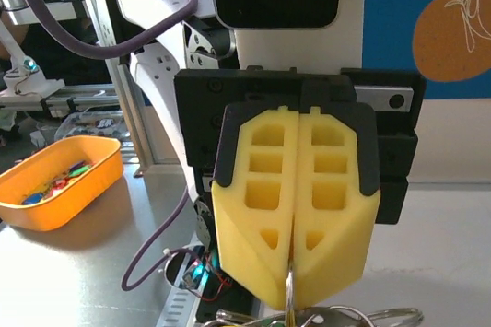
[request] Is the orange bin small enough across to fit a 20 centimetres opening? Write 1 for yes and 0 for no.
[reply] 0
